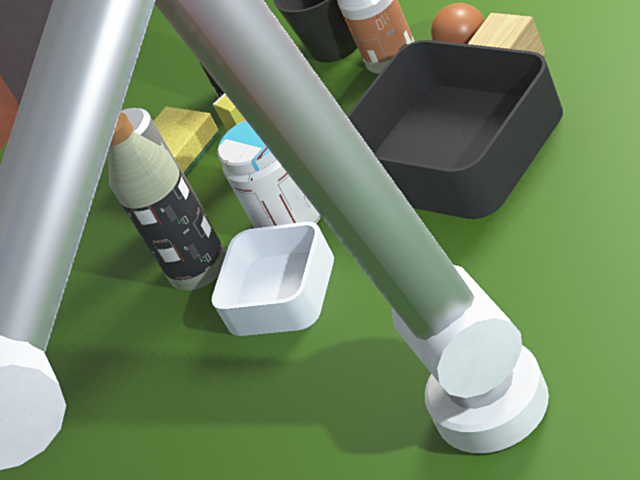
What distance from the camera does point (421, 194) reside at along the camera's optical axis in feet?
4.64

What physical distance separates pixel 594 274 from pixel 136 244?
1.606ft

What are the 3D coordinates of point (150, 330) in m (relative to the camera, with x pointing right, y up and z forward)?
(-0.159, -0.085, 1.456)

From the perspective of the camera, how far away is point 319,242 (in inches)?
55.29

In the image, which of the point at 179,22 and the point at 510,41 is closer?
the point at 179,22

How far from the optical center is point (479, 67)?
4.908 ft

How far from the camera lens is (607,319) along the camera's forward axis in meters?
1.26

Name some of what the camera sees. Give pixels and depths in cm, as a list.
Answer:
- ball (456, 23): 153.3 cm
- bottle (163, 209): 140.8 cm

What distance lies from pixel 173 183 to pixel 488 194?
285mm

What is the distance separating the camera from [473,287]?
45.95 inches

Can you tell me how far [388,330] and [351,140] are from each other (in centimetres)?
35.5

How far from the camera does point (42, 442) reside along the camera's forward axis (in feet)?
2.81

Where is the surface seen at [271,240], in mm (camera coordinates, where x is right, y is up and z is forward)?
(-45, 0, 1446)

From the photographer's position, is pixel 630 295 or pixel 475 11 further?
pixel 475 11

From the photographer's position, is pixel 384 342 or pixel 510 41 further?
pixel 510 41

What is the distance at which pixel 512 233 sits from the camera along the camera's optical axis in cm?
136.8

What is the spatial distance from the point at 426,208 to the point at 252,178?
6.41 inches

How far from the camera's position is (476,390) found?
116.0cm
